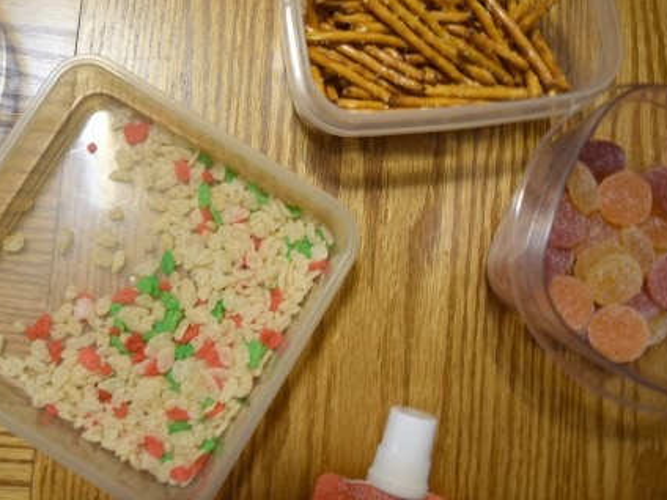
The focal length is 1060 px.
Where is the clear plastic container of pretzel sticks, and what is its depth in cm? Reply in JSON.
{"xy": [449, 30], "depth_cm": 53.7}
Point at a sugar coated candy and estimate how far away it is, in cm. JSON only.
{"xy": [619, 334], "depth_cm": 50.5}
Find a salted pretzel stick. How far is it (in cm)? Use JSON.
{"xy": [447, 36], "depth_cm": 53.2}
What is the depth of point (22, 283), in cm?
53.6
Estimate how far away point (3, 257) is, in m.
0.537
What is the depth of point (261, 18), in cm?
54.7
